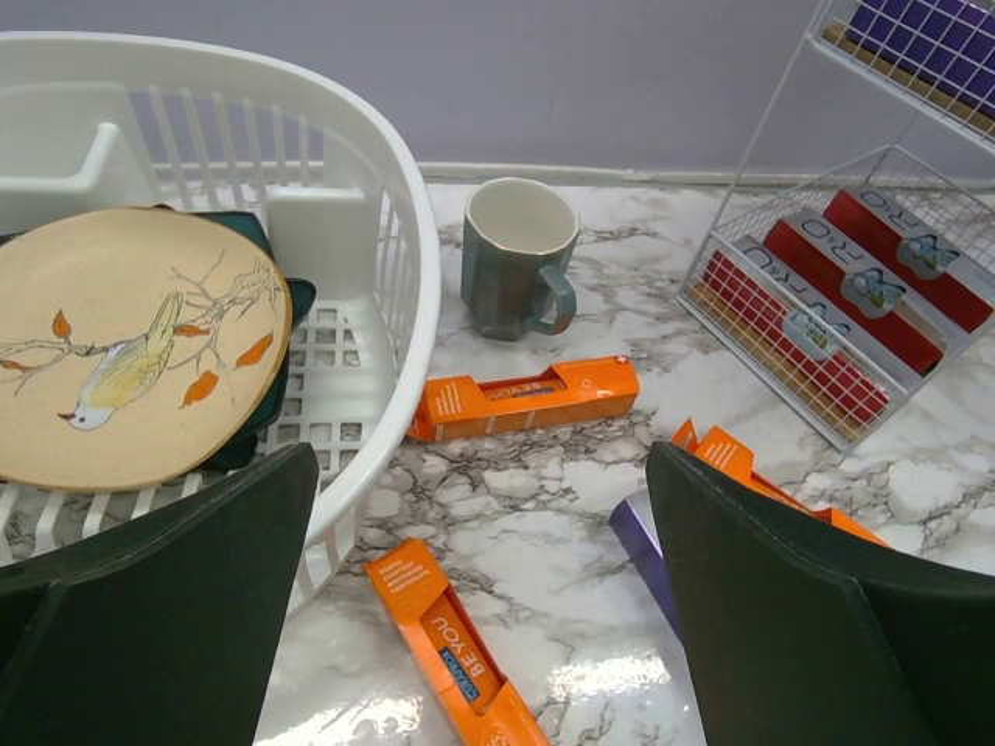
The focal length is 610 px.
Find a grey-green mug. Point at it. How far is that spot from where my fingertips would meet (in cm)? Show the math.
Where the fingertips would meet: at (475, 457), depth ≈ 14.9 cm
Grey-green mug: at (523, 258), depth ≈ 41.6 cm
Ahead = object depth - fingertip depth = 41.6 - 14.9 = 26.7 cm
Right of the fingertips ≈ 2.1 cm
Down from the fingertips ≈ -10.2 cm
Total distance = √(ahead² + right² + down²) = √(26.7² + 2.1² + (-10.2)²) = 28.7 cm
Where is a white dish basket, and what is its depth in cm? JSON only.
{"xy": [381, 233], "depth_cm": 44.5}
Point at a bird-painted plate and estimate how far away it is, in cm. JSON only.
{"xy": [132, 342], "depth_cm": 38.1}
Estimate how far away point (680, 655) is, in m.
0.382
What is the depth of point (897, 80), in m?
0.353
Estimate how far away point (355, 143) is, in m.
0.418
